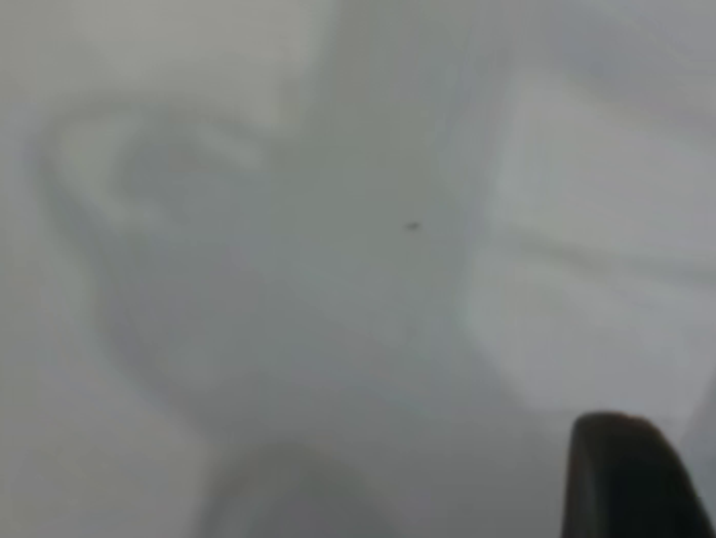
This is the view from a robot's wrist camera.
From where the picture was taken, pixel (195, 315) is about 0.328 meters away.
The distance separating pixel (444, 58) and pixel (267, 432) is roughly 0.146 meters.
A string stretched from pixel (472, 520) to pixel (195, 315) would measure 0.095 meters.
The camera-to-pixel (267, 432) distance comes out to 0.326 meters.
